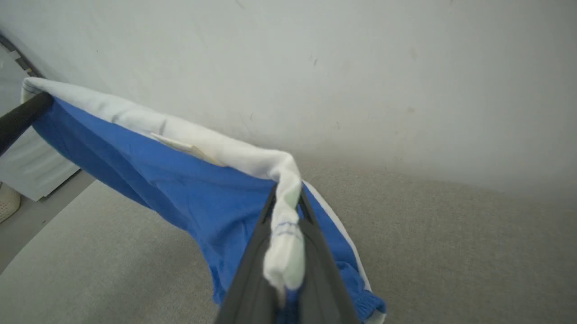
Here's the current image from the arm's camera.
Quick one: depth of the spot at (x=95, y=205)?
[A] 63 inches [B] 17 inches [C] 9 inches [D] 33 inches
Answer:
B
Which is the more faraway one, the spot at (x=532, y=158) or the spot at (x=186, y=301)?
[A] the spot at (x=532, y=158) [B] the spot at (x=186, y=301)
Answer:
A
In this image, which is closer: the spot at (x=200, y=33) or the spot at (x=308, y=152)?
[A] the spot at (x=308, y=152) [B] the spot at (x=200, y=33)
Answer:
B
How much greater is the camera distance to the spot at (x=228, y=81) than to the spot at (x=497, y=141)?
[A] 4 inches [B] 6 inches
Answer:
B
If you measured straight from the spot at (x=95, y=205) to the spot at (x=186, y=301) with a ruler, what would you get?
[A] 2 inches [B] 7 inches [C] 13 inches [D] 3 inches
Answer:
C
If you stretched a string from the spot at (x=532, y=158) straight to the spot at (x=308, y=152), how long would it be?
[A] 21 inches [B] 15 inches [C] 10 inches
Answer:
B
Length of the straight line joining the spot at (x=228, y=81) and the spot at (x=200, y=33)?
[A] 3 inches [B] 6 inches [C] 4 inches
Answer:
C
